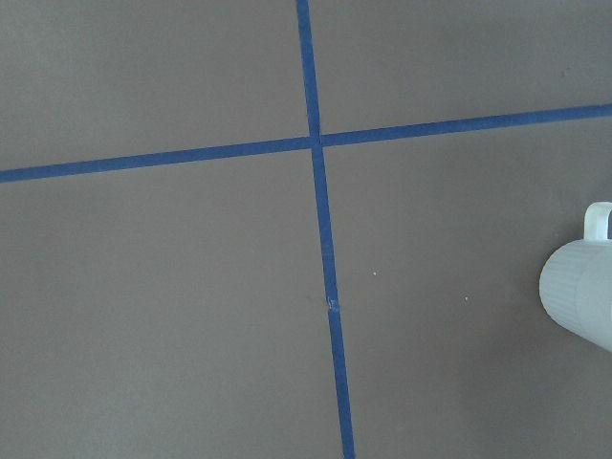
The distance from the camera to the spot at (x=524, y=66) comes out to 36.2 centimeters.
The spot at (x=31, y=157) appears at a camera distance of 36.7 centimeters.
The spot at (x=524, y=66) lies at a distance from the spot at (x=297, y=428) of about 35.3 centimeters.
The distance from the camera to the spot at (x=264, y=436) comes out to 37.5 centimeters.
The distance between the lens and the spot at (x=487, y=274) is 36.9 centimeters.
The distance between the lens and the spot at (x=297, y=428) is 37.4 centimeters.
